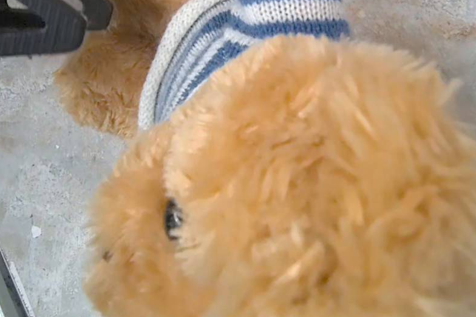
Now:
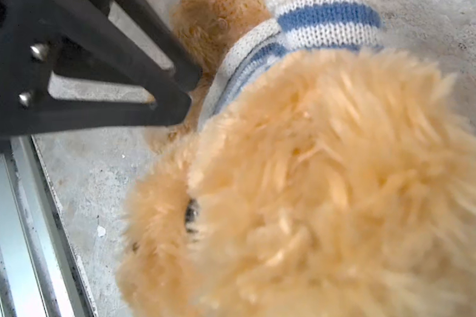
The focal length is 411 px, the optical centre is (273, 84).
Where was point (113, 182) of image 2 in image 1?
[47, 176]
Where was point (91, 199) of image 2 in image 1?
[23, 198]
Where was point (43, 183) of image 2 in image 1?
out of view
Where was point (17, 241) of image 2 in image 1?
out of view
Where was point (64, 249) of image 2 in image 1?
out of view
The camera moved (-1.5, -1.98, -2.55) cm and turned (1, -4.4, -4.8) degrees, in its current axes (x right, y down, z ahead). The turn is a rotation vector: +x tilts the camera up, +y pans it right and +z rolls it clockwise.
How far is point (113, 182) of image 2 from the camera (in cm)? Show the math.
In image 1: (47, 176)
Lens distortion: small, but non-square pixels can throw off triangulation
Depth ~ 32.7 cm
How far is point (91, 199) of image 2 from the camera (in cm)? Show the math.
In image 1: (23, 198)
Lens distortion: small, but non-square pixels can throw off triangulation
Depth ~ 32.4 cm
